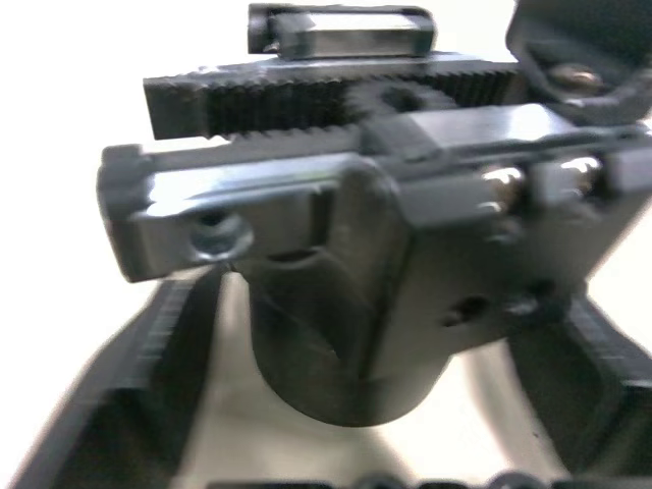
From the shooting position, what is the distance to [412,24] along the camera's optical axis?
0.06 m

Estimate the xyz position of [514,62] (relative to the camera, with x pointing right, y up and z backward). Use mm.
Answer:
(32, 29, -67)

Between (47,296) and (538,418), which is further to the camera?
(47,296)

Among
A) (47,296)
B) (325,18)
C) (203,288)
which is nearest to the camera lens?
(325,18)

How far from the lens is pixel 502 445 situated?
0.09 meters

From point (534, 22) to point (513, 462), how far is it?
0.287 feet

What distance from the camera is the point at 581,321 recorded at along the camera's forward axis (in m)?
0.07

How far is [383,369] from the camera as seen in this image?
0.06m

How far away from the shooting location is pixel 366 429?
89mm

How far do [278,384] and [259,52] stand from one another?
0.226 ft

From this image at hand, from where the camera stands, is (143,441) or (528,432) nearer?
(143,441)

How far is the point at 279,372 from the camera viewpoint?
89mm

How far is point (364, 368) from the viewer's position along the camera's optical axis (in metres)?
0.06

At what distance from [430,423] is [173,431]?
0.183ft

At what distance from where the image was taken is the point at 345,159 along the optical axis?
0.05 m

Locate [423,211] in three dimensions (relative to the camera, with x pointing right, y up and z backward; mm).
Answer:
(12, 3, -48)

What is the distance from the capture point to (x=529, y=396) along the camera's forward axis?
77 millimetres

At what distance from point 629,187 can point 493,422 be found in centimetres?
6.3

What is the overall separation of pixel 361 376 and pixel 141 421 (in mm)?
35

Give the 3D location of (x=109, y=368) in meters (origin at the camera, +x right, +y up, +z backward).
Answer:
(-0.033, -0.020, -0.061)

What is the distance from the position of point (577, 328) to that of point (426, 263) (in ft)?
0.12

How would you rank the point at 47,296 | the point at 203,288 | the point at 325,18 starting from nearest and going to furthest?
the point at 325,18 < the point at 203,288 < the point at 47,296
